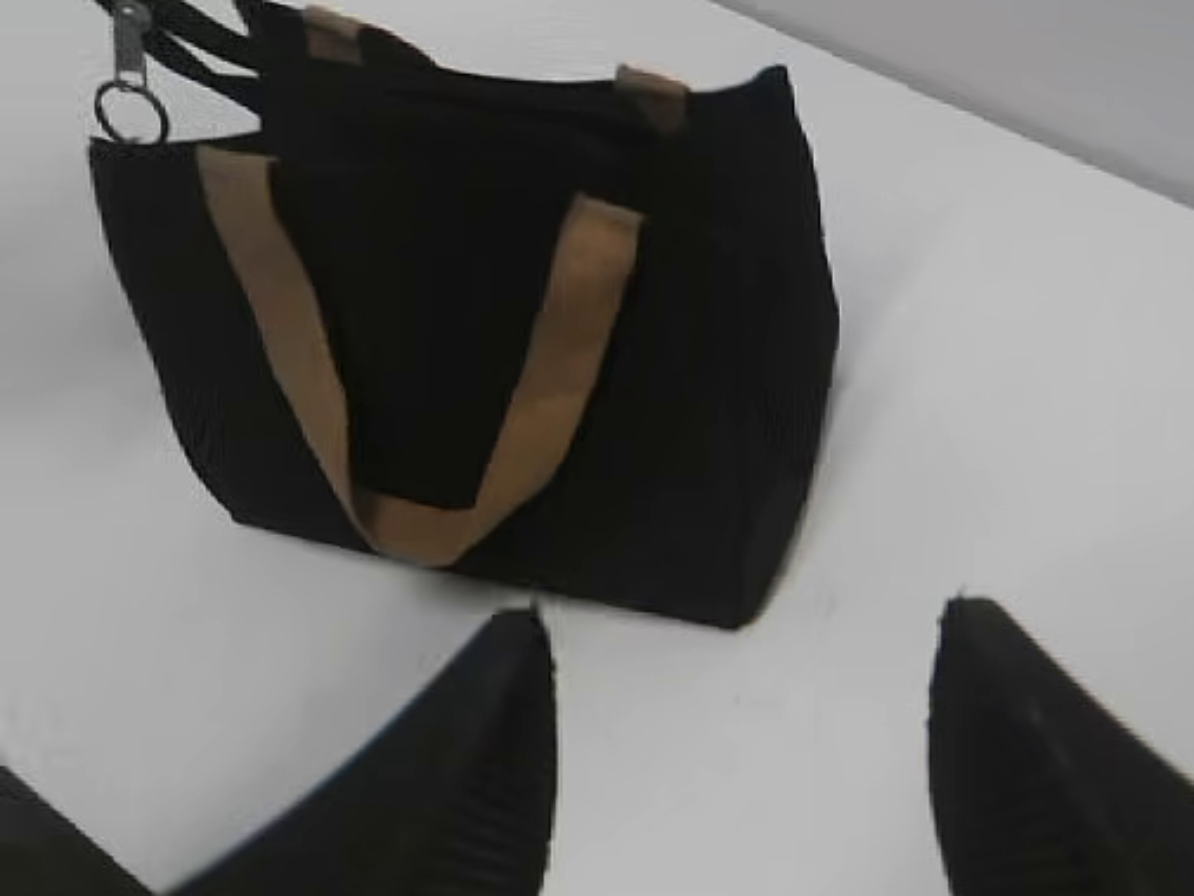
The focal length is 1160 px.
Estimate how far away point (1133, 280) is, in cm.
60.6
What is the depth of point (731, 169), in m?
0.41
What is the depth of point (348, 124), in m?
0.39
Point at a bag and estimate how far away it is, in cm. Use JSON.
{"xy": [471, 291], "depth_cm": 40.5}
